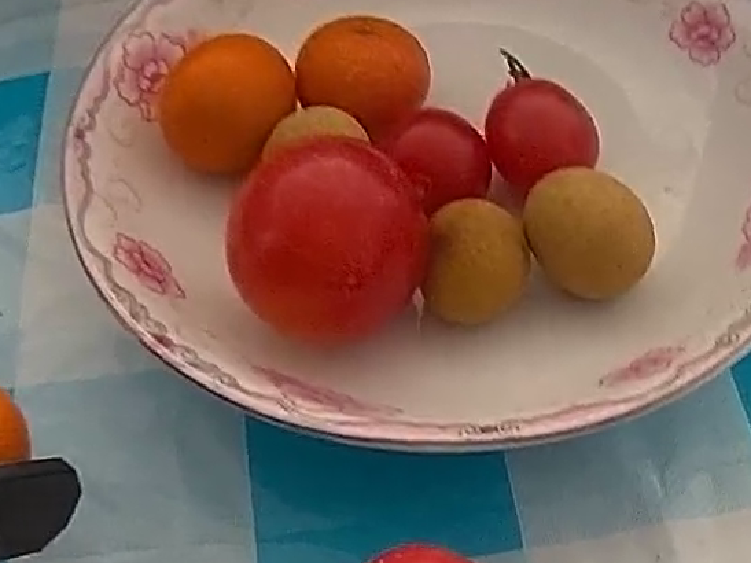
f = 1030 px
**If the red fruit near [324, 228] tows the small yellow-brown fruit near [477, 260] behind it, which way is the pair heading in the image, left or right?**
left

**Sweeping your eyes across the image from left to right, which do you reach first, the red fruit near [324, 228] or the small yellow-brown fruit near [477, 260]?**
the red fruit

